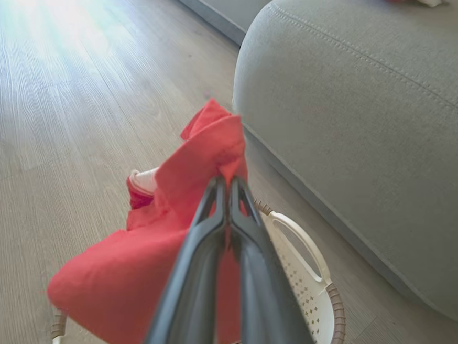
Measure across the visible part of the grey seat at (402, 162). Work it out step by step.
Real size ≈ 42.7 cm
Opposite edges: (402, 2), (402, 291)
Size in the image = 291 - 2 = 289 px
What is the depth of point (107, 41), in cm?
96.2
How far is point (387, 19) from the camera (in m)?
0.333
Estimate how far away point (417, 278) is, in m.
0.340
